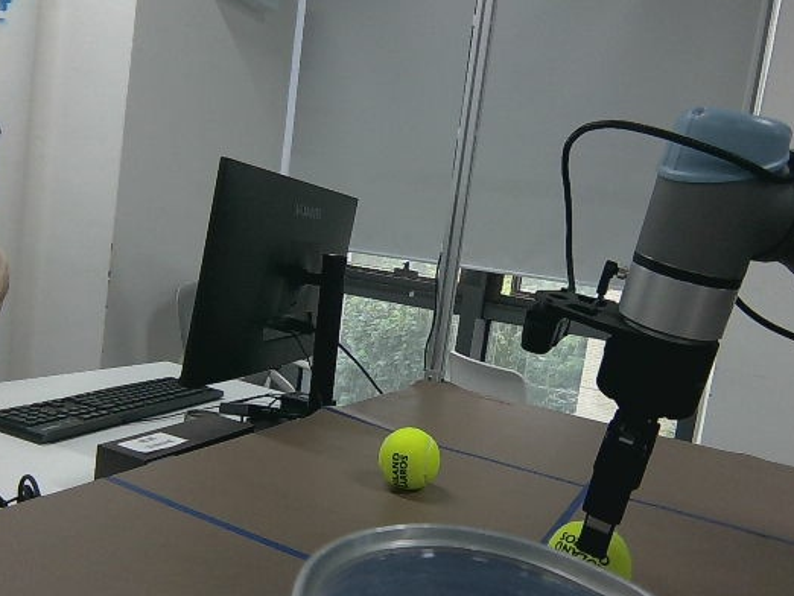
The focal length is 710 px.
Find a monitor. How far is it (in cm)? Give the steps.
Position in the image: (273, 263)
Opposite edges: (258, 372), (293, 180)
Apparent size = √((293 − 258)² + (372 − 180)²) = 195 px
Real size ≈ 31.1 cm
Depth = focal length × real size ÷ apparent size = 710 × 31.1 ÷ 195 = 113.2 cm
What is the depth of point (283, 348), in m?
1.21
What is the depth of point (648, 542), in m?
0.74
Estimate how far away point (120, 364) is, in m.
2.28
